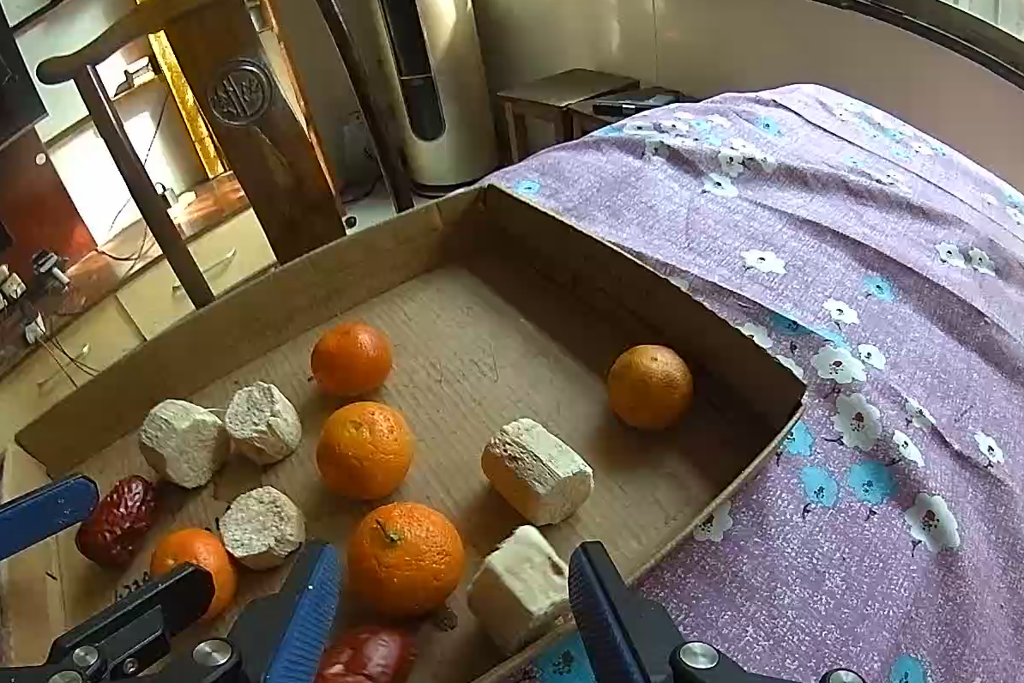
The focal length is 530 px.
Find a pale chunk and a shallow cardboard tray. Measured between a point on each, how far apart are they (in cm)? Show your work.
Pale chunk: at (537, 474), depth ≈ 16.3 cm
Shallow cardboard tray: at (508, 311), depth ≈ 25.4 cm
Gap in the image plane ≈ 6.9 cm
Depth gap = 25.4 - 16.3 = 9.1 cm
Straight-line distance = √(gap in the image plane² + depth gap²) = √(6.9² + 9.1²) = 11.4 cm
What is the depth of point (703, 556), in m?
0.164
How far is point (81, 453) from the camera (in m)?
0.234
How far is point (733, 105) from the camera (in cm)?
37.3
